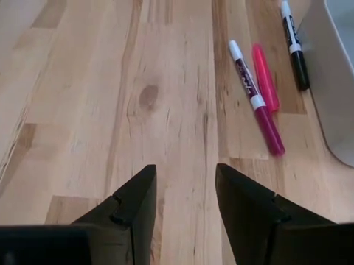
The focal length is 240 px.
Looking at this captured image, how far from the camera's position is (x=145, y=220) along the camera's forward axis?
0.251 feet

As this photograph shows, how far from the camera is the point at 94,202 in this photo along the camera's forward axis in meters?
0.18

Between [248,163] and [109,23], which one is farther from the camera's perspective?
[109,23]

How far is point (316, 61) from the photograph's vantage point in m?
0.24

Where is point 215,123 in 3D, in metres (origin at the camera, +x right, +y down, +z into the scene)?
(0.035, -0.008, 0.222)

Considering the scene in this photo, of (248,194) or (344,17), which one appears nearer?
(248,194)

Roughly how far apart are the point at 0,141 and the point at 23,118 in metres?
0.03

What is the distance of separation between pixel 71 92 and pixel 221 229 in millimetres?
183

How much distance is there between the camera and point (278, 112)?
23.3 centimetres

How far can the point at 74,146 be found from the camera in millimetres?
202

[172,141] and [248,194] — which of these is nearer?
[248,194]

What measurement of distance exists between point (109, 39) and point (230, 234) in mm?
250

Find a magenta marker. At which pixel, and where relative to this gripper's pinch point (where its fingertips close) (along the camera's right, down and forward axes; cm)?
[257,109], offset (6.9, -4.0, 11.4)

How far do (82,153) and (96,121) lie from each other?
3.3cm

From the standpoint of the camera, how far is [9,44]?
25.5 centimetres

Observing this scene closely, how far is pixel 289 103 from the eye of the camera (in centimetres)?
23.9

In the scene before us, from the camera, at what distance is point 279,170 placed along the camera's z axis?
204 mm

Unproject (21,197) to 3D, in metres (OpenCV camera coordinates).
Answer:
(-0.121, 0.051, 0.179)
